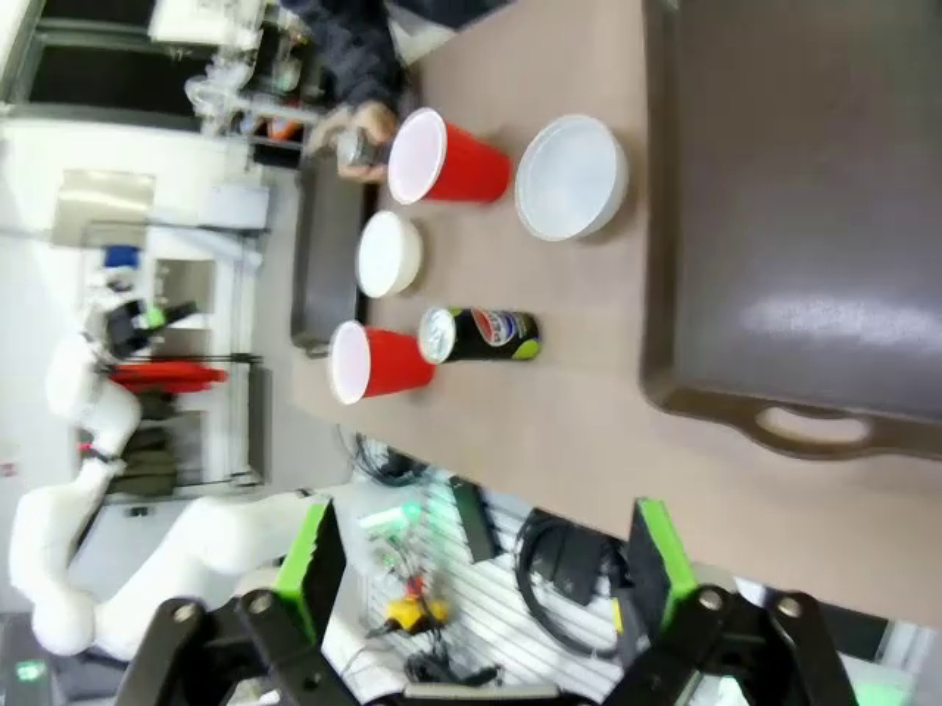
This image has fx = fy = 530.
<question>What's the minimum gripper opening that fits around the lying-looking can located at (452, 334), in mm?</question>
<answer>About 46mm.</answer>
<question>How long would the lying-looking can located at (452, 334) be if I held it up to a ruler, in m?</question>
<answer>About 0.121m.</answer>
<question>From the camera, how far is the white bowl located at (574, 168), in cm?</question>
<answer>About 50.2cm.</answer>
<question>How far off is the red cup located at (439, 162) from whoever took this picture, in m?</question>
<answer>About 0.496m.</answer>
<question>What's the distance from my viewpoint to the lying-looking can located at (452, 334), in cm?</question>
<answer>About 46.6cm.</answer>
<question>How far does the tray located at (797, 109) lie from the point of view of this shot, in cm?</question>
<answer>About 32.2cm.</answer>
